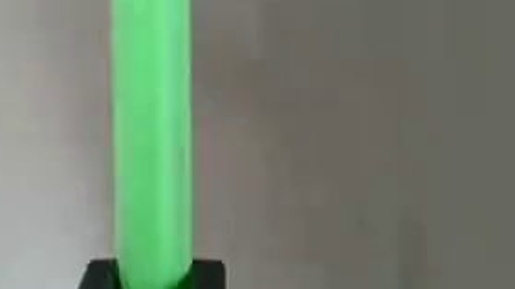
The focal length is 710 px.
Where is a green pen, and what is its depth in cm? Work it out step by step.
Location: (151, 24)
Edges: (110, 35), (189, 35)
Span in the image = 189 - 110 = 79 px
True span ≈ 1.5 cm
Distance = focal length * true span / span in the image = 710 * 1.5 / 79 = 13.5 cm
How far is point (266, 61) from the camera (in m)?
0.359
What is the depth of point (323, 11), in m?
0.361
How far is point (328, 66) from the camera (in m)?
0.359
